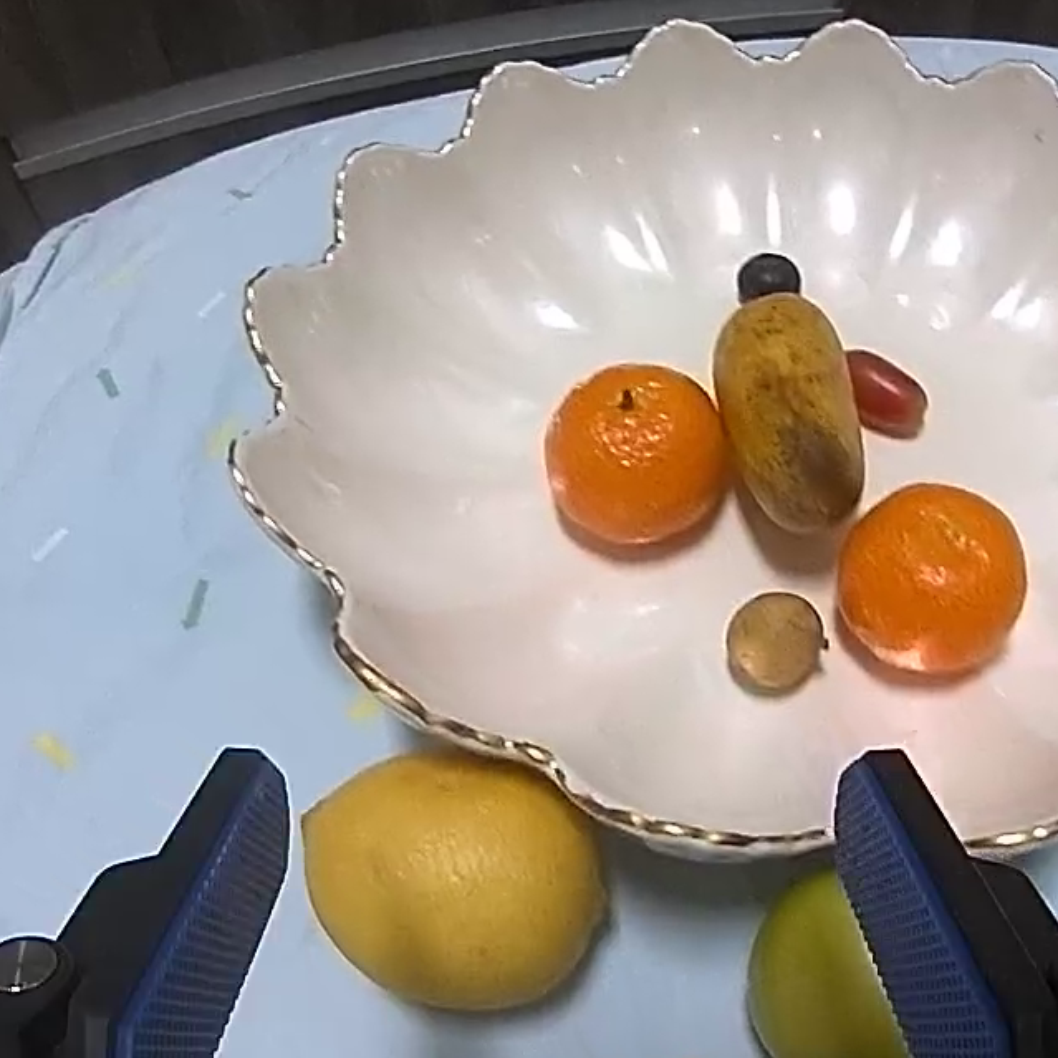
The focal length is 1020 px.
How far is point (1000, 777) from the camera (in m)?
0.199
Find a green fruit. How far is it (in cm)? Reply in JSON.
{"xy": [815, 995], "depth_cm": 16.5}
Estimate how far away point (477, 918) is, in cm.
17.4
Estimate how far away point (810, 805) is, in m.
0.211
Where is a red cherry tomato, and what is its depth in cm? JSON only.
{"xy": [886, 389], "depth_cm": 27.7}
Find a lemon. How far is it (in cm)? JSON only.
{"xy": [456, 883], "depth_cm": 17.6}
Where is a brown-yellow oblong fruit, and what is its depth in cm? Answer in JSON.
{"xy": [787, 413], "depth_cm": 23.0}
